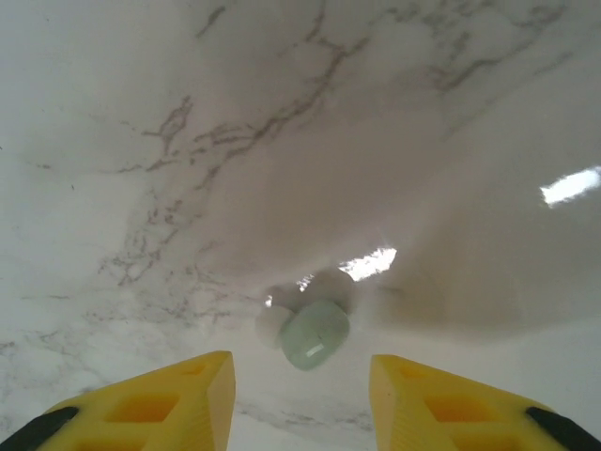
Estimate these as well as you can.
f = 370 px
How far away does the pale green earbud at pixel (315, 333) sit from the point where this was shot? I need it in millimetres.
98 mm
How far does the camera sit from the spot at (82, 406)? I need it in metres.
0.064 m
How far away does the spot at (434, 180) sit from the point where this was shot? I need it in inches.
3.2 in
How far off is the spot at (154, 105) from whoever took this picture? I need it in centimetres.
9.1 cm
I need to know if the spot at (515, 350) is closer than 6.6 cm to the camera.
Nope
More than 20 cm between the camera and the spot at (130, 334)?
Nope
